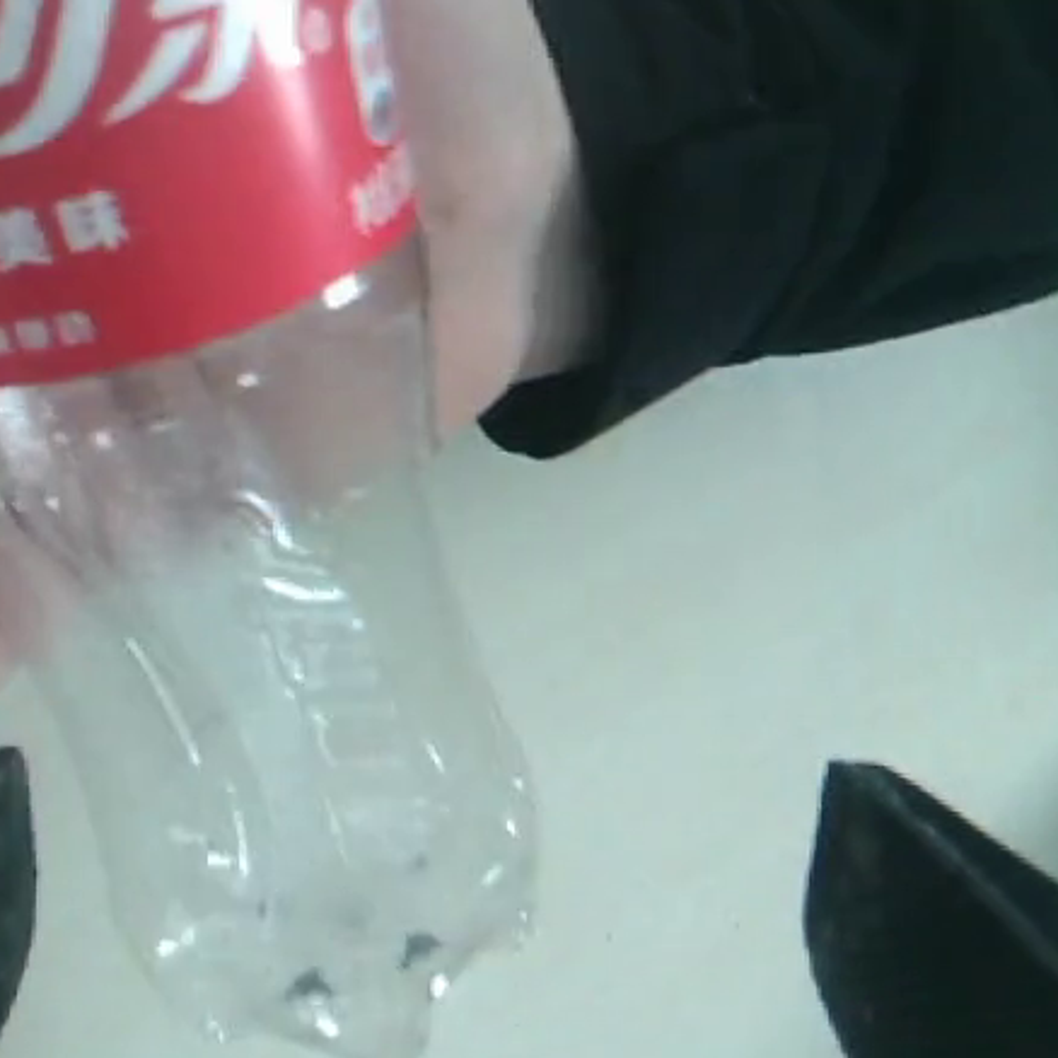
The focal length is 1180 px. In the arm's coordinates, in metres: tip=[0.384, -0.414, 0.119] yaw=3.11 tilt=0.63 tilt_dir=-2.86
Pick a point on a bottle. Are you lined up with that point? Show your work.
Bottle: pixel (100, 240)
Where the gripper would land, going straight down: (31, 586)
Error right in the picture ≈ -0.032 m (as if seen from straight overhead; perspective puts the point's pixel right of the landing spot)
Error up in the picture ≈ 0.057 m
Picture right, in the arm's axes = (cos(yaw), sin(yaw)) = (cos(3.11), sin(3.11)) = (-1.000, 0.032)
Picture up, in the arm's axes = (-sin(yaw), cos(yaw)) = (-0.032, -1.000)
Move = error right × picture right + error up × picture up = -0.032 × (-1.000, 0.032) + 0.057 × (-0.032, -1.000) = (0.030, -0.058) m
New position = tip + move = (0.384, -0.414) + (0.030, -0.058) = (0.414, -0.472) m
Length of the move = √(0.030² + (-0.058)²) = 0.065 m
Lined up (within 0.02 m)? 0.065 ≥ 0.02, so no
